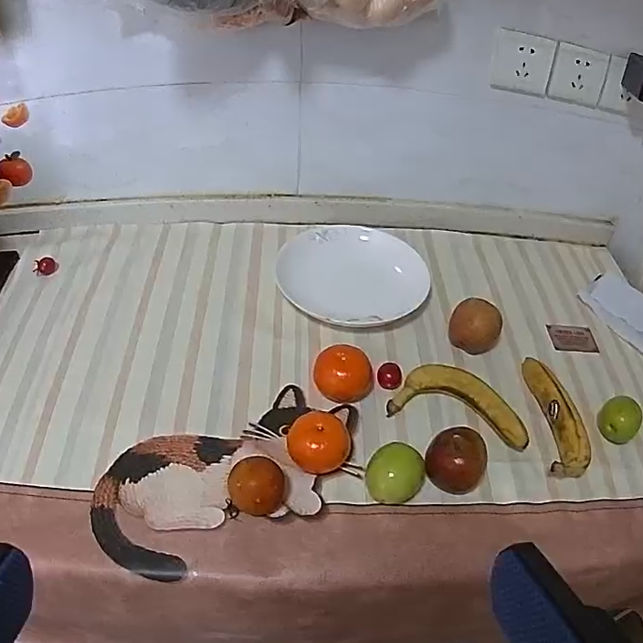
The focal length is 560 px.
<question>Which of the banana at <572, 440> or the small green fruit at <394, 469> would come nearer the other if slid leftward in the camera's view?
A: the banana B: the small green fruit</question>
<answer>A: the banana</answer>
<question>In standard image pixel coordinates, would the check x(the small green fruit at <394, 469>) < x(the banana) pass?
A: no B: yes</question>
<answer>B: yes</answer>
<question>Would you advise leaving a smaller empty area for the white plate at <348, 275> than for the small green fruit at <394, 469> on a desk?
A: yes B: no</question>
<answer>B: no</answer>
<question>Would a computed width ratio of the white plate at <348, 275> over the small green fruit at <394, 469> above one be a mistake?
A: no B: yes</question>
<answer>A: no</answer>
